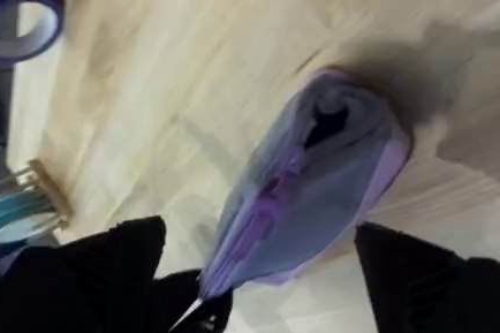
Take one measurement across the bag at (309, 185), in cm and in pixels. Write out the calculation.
True span: about 15.5 cm
Endpoints: (243, 283), (373, 93)
Span in the image = sqrt((373 - 243)^2 + (283 - 93)^2) = 230 px
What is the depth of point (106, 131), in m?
0.53
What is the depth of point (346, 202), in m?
0.26
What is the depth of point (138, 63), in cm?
41.8
